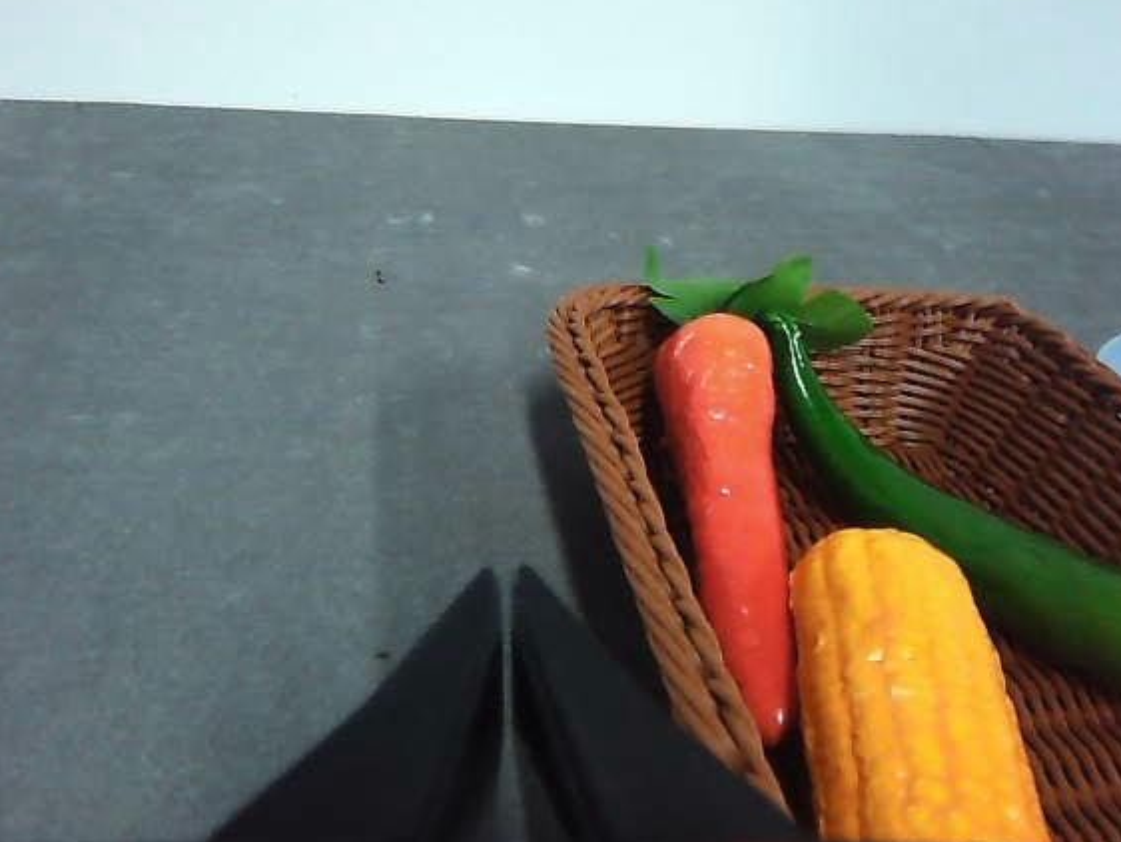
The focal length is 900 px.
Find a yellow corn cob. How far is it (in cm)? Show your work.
Position in the image: (912, 733)
Edges: (802, 712), (1003, 680)
Size in pixels = √((1003 - 802)² + (712 - 680)²) = 204 px
True size ≈ 4.5 cm
Distance from the camera = focal length × true size / size in pixels = 900 × 4.5 / 204 = 19.9 cm
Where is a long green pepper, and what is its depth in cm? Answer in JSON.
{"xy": [1048, 593], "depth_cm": 25.9}
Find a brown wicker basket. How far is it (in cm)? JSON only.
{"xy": [964, 384], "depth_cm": 36.1}
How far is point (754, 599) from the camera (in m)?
0.25
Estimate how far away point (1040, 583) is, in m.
0.26
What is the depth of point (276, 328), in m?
0.43
